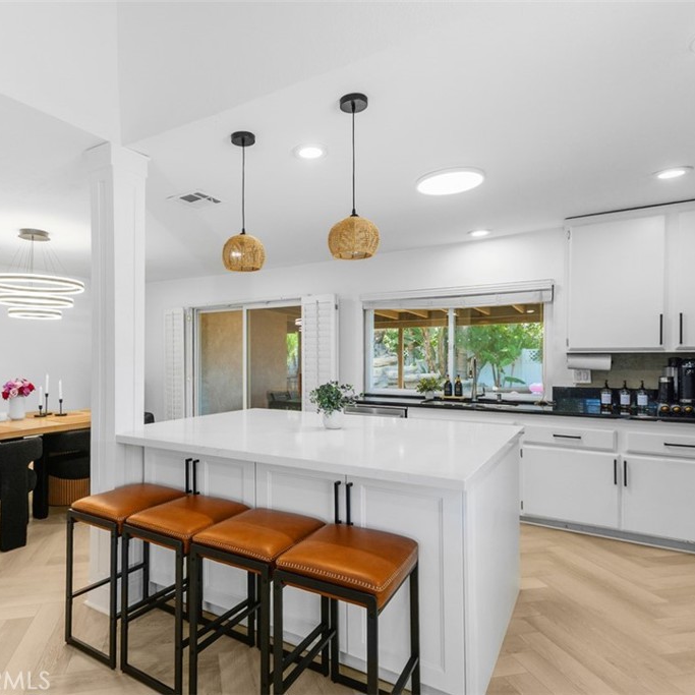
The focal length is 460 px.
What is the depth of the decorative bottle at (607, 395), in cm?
372.1
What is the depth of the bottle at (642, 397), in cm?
336.0
